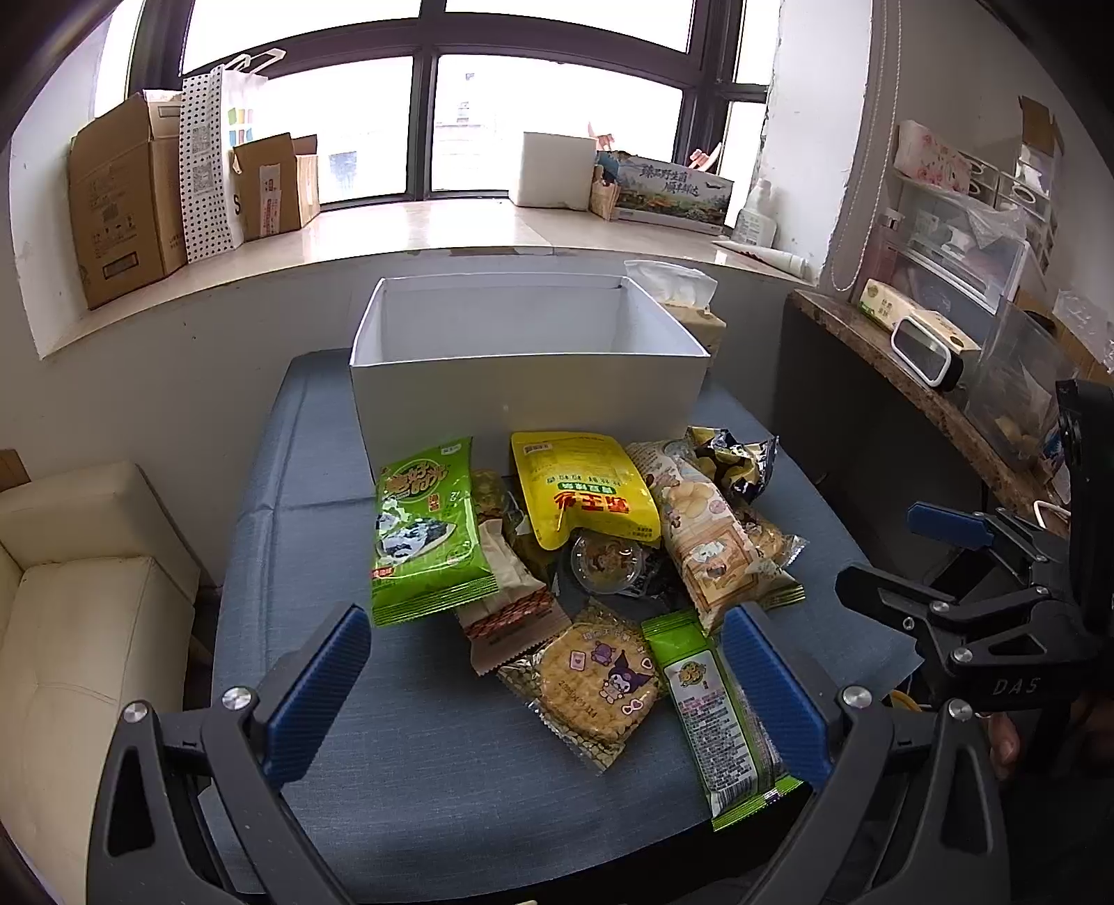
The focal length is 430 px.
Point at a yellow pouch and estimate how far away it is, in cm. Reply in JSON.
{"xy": [581, 487], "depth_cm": 27.3}
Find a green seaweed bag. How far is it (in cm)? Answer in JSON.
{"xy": [424, 536], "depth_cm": 26.0}
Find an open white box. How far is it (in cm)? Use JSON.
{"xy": [525, 389], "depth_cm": 31.7}
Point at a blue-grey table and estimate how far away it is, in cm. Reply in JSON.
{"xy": [431, 759], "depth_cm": 20.6}
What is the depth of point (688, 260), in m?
0.586
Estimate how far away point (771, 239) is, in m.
0.729
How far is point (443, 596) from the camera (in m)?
0.232
